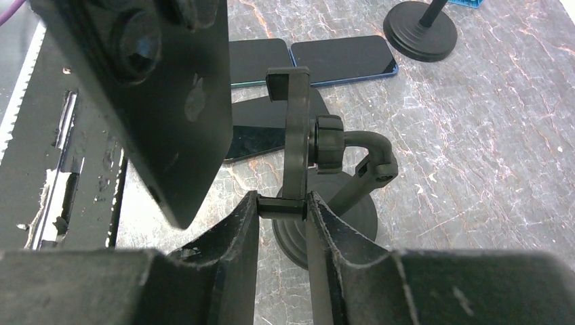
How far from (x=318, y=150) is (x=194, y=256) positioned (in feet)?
0.269

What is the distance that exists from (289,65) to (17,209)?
1.093 feet

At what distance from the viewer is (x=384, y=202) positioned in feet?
1.094

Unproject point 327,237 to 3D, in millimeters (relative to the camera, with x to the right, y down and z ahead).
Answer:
(12, 22, 87)

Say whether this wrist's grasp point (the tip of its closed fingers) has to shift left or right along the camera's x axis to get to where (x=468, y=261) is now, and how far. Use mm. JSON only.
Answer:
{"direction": "right", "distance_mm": 23}

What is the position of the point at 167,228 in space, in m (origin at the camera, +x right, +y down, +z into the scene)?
(-0.120, 0.066, 0.294)

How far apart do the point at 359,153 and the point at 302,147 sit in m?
0.236

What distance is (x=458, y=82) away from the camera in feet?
1.382

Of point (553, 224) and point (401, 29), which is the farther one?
point (401, 29)

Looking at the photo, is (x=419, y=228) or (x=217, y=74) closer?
(x=217, y=74)

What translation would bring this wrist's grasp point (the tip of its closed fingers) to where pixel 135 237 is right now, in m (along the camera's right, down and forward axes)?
(-0.147, 0.056, 0.137)

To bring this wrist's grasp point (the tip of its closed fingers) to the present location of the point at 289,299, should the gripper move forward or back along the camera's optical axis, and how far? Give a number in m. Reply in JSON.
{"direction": "forward", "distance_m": 0.132}

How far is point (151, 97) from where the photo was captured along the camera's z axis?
0.090 metres

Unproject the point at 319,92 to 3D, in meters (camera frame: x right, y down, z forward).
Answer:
(0.042, -0.091, 0.376)

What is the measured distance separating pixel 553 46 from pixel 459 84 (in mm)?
215

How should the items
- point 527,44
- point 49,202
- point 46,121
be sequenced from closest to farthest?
point 49,202
point 46,121
point 527,44

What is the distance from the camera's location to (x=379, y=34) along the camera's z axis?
0.440 m

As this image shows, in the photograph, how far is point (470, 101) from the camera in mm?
410

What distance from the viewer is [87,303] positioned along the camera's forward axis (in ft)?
0.101

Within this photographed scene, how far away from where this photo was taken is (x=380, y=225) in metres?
0.322

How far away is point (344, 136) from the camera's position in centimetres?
14.6

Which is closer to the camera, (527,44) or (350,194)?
(350,194)

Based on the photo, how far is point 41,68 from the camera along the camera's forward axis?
343 millimetres

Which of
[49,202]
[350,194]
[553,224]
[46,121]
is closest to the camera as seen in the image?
[350,194]

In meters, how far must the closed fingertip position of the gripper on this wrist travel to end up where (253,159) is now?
0.190

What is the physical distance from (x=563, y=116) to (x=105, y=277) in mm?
577

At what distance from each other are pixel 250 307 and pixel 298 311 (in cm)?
20.2
